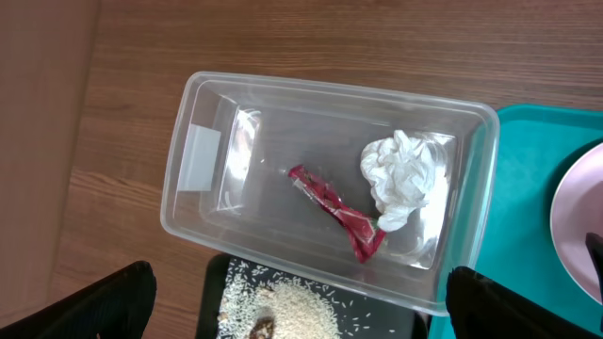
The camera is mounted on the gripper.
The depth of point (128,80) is 51.2 centimeters.
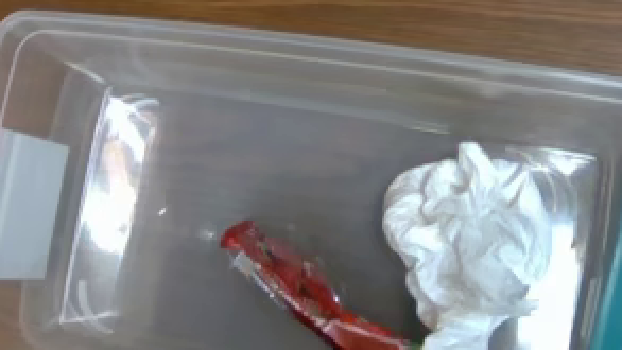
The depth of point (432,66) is 29.4 centimeters.
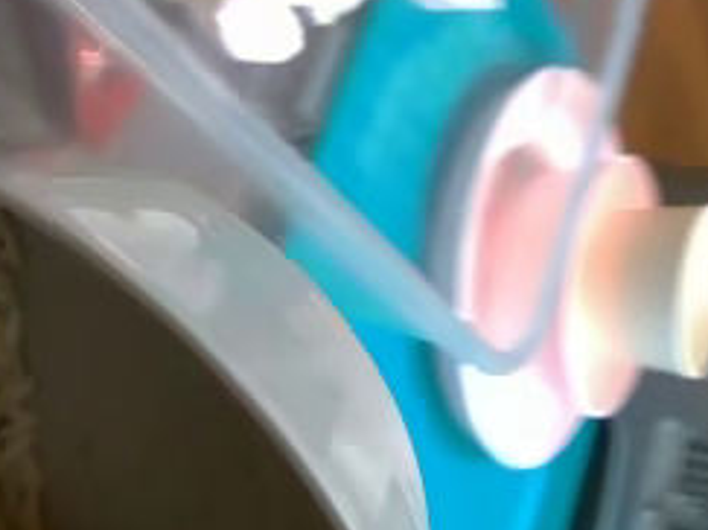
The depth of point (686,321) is 38.1 centimeters.
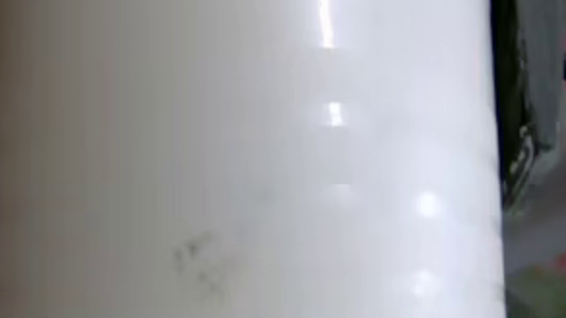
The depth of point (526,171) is 8.3 centimeters.
